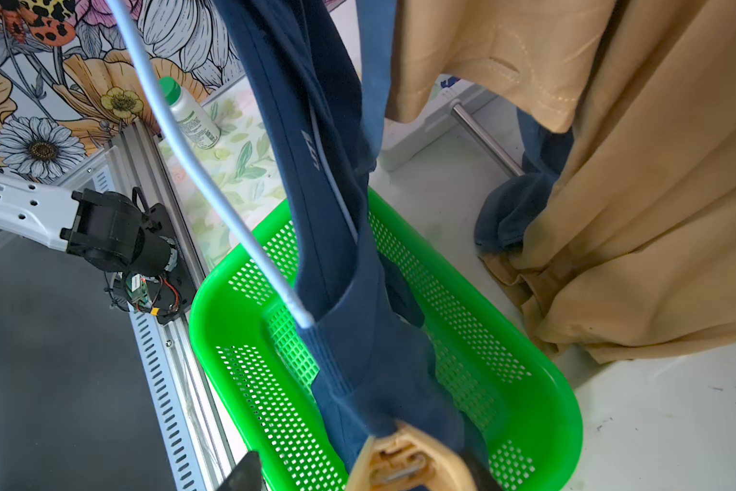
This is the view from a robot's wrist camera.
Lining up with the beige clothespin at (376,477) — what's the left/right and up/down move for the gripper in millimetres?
Adjust 5 mm right and 7 mm down.
